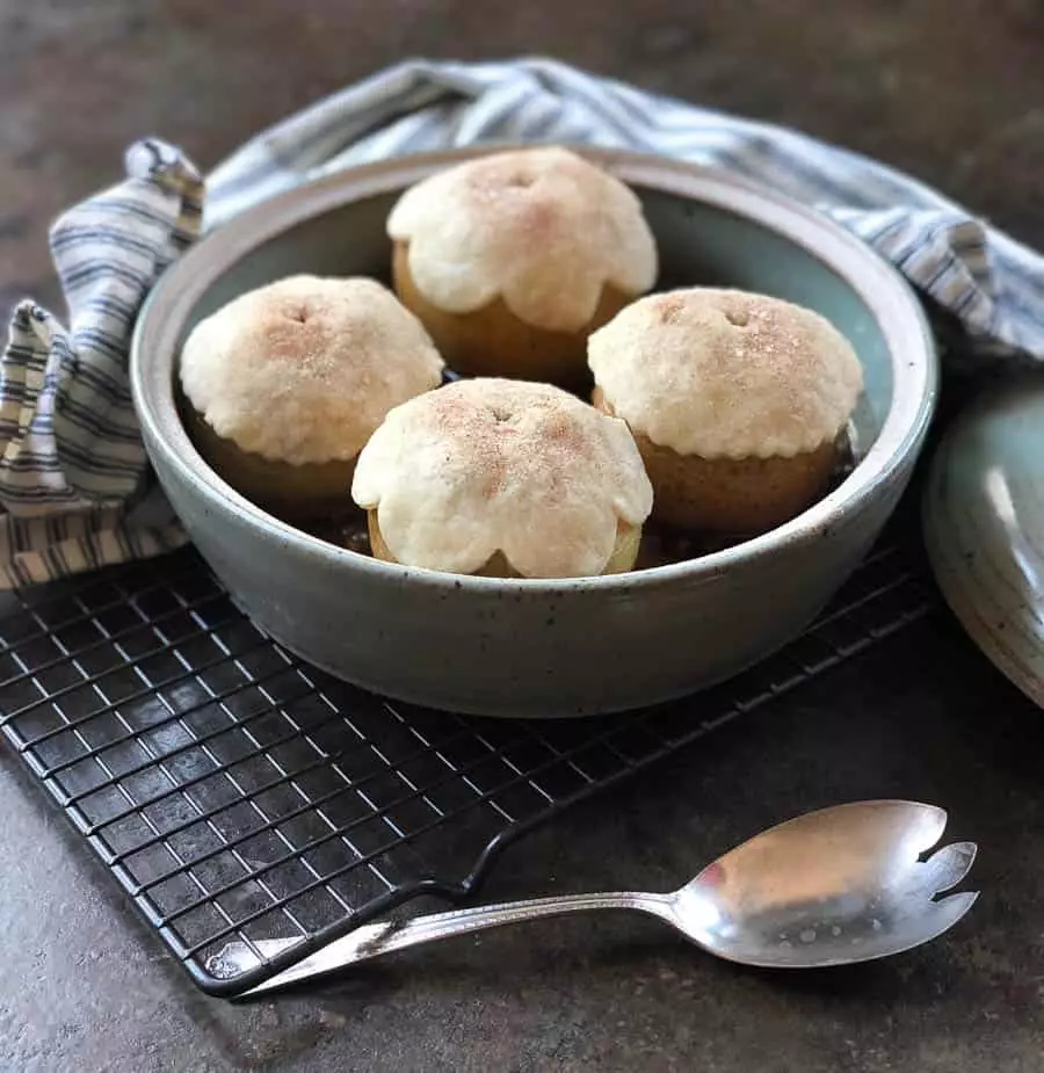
Depth reading at the speckled glazed bowl at (584, 613)?
Options: 1.203 m | 0.312 m | 2.362 m | 0.612 m
0.612 m

The golden brown crust at (502, 480) closer than 0.9 m to the lens?
Options: No | Yes
Yes

Hey, which is nearer the camera, the point at (621, 553) or the point at (707, 253)?
Options: the point at (621, 553) | the point at (707, 253)
the point at (621, 553)

i need the depth for the spoon handle
Options: 0.907 m | 1.359 m | 0.404 m | 0.605 m
0.605 m

